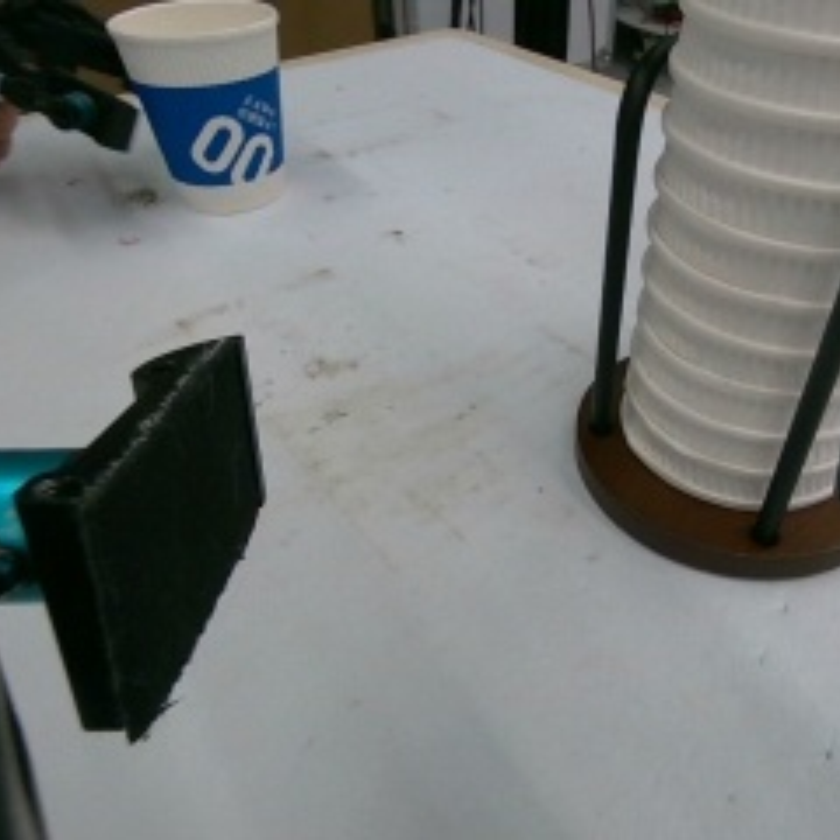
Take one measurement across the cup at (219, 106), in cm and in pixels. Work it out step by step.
True span ≈ 6.5 cm
Opposite edges: (144, 109), (277, 104)
Span in the image = √((277 − 144)² + (109 − 104)²) = 133 px
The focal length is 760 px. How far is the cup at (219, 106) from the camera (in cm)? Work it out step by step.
Distance = focal length × true span ÷ span in the image = 760 × 6.5 ÷ 133 = 37.1 cm
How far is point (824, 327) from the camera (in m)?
0.186
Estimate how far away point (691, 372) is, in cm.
21.0
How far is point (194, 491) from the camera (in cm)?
8.8
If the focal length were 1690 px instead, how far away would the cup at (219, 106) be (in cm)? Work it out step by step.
Distance = focal length × true span ÷ span in the image = 1690 × 6.5 ÷ 133 = 82.6 cm
